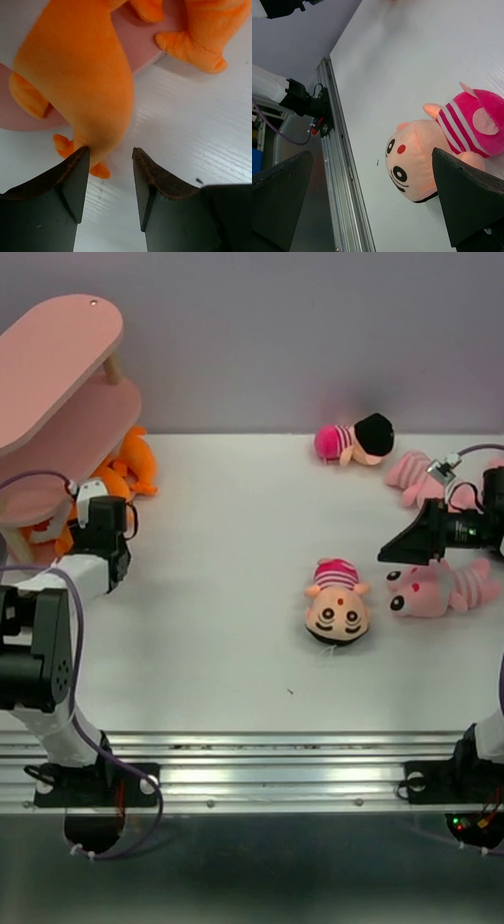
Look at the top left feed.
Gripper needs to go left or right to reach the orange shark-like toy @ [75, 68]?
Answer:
The answer is left.
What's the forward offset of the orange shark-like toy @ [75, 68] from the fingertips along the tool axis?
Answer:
1.9cm forward.
